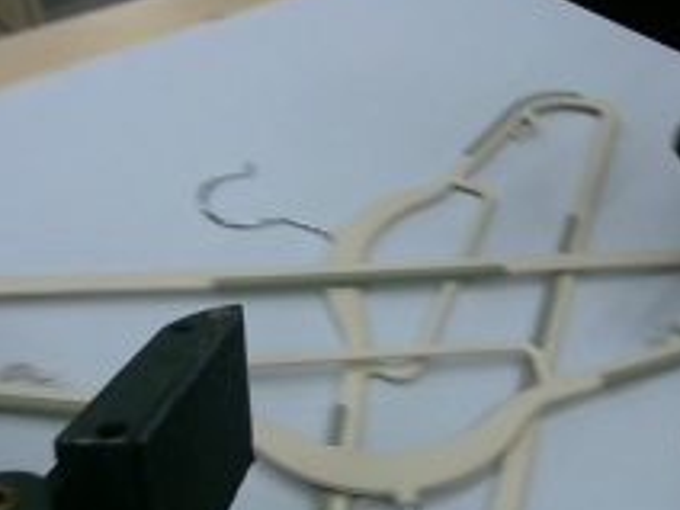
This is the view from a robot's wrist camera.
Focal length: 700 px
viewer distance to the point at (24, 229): 14.8 in
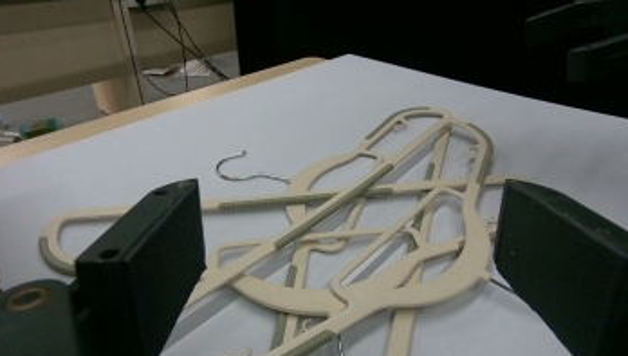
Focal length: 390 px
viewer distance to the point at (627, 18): 11.7 in
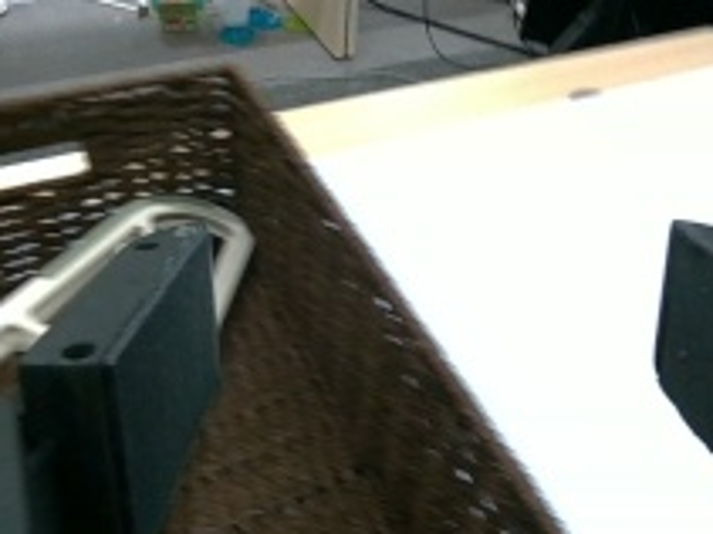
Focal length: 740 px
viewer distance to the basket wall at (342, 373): 13.5 in
